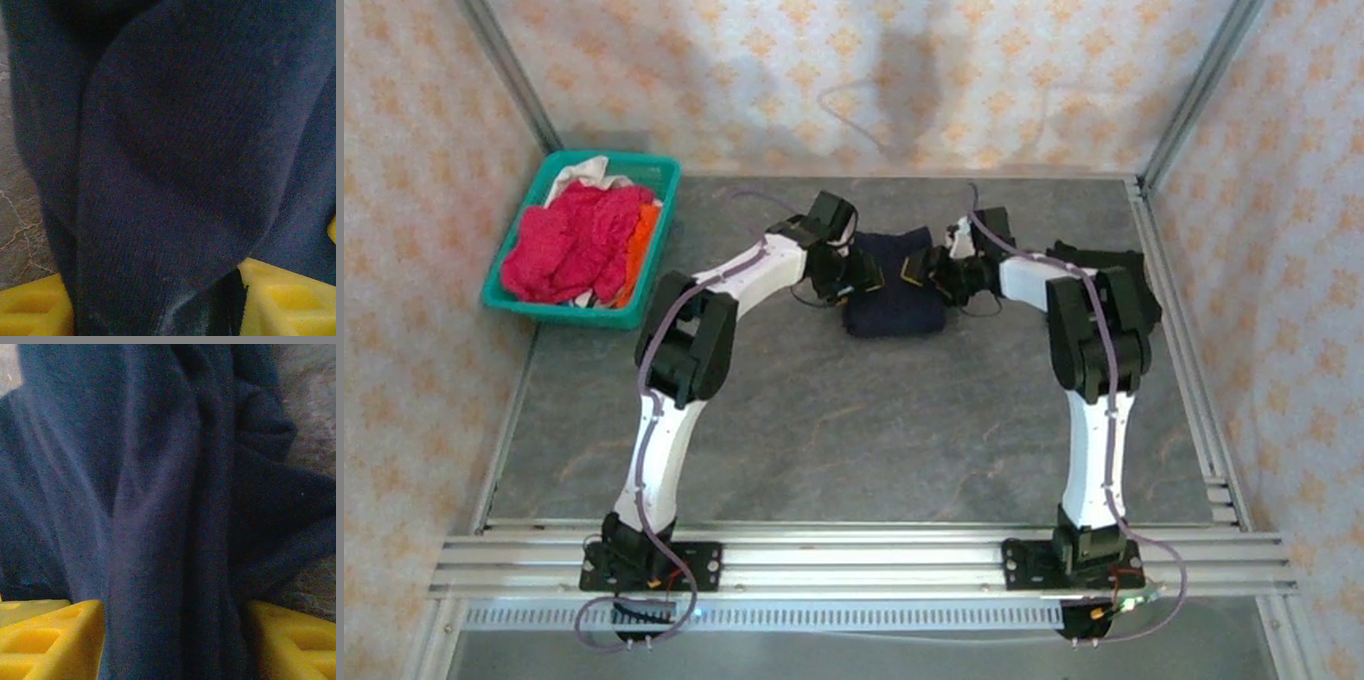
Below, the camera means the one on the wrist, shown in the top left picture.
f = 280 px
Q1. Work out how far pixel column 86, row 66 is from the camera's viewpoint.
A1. 0.075 meters

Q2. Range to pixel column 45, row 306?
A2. 0.070 meters

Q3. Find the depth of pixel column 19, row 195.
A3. 0.085 meters

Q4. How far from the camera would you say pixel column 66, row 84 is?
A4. 0.073 meters

